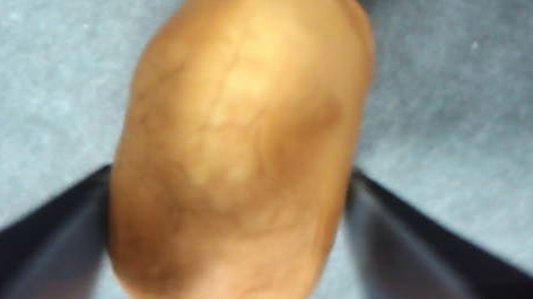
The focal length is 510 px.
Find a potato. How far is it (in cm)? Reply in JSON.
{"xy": [248, 88], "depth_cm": 9.3}
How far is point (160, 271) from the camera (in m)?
0.098
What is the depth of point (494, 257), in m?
0.089
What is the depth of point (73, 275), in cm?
10.1
